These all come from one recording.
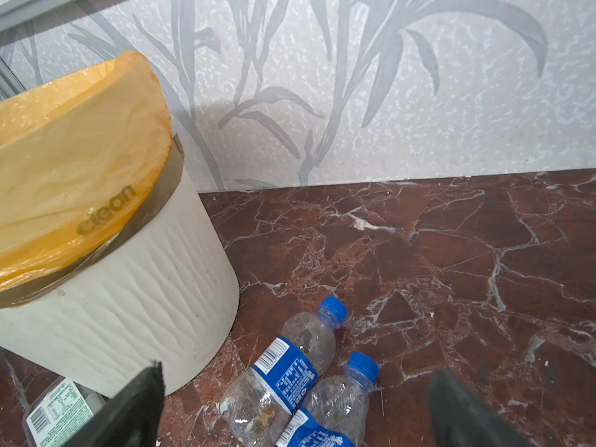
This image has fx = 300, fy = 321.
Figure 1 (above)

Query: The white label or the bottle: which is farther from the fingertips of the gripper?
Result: white label
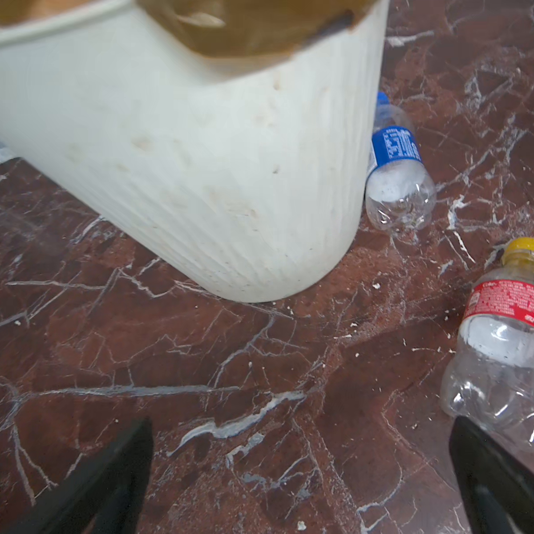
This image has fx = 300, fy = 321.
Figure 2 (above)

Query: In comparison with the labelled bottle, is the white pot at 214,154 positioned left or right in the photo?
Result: left
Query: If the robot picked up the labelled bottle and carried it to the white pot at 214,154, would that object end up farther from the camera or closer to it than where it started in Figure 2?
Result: closer
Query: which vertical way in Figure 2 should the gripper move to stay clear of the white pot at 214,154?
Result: down
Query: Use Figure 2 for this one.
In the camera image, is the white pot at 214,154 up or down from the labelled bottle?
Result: up
